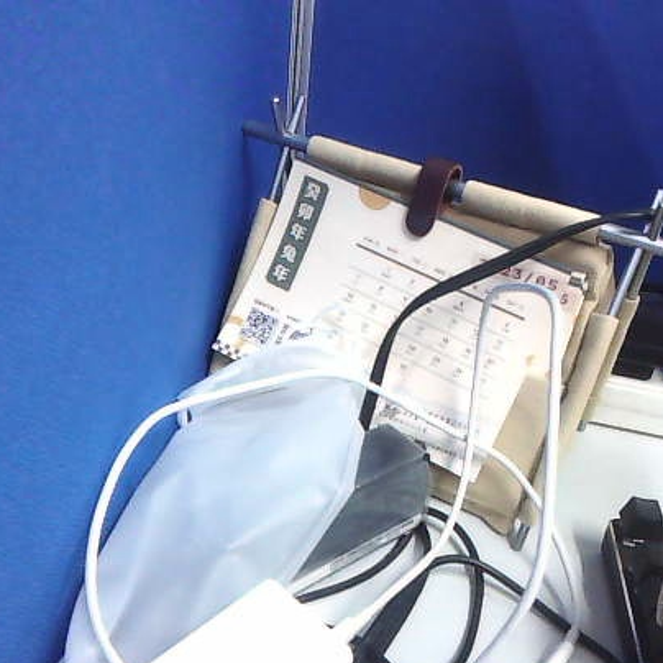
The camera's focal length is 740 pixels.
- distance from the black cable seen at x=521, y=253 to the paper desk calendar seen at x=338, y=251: 4 inches
